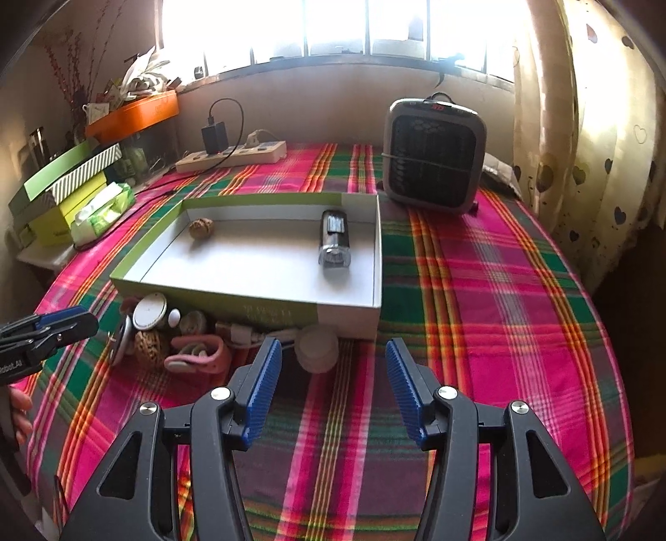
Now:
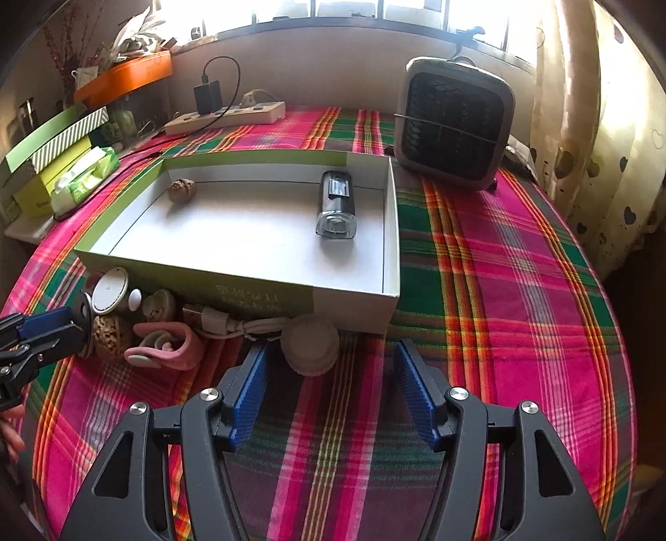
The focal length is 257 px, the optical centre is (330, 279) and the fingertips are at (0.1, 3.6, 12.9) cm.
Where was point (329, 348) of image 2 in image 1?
[331, 351]
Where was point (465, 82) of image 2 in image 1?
[440, 120]
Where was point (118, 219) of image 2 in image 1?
[146, 252]
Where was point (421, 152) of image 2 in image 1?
[406, 186]
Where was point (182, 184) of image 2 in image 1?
[202, 224]
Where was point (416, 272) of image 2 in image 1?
[401, 290]
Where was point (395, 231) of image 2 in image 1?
[379, 259]
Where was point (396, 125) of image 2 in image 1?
[384, 163]
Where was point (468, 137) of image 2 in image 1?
[447, 170]
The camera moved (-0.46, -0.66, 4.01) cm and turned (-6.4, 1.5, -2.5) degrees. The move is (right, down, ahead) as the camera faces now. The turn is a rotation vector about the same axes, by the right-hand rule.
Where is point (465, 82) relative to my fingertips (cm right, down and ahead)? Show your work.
Same point in image 1: (440, 120)
Lens distortion: too large to triangulate
Depth by eye ≈ 15.4 cm
Right of the camera ≈ 12.0 cm
Down from the camera ≈ -17.6 cm
From the fingertips = (right, down, depth) - fingertips = (12.0, -17.6, 15.4) - (0.1, 3.6, 12.9) = (11.9, -21.2, 2.5) cm
Is that point where the fingertips would close? no
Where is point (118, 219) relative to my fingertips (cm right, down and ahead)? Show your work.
Same point in image 1: (146, 252)
Lens distortion: too large to triangulate
Depth by eye ≈ 17.3 cm
Right of the camera ≈ -19.8 cm
Down from the camera ≈ -5.6 cm
From the fingertips = (right, down, depth) - fingertips = (-19.8, -5.6, 17.3) - (0.1, 3.6, 12.9) = (-19.9, -9.2, 4.4) cm
Is that point where the fingertips would close? no
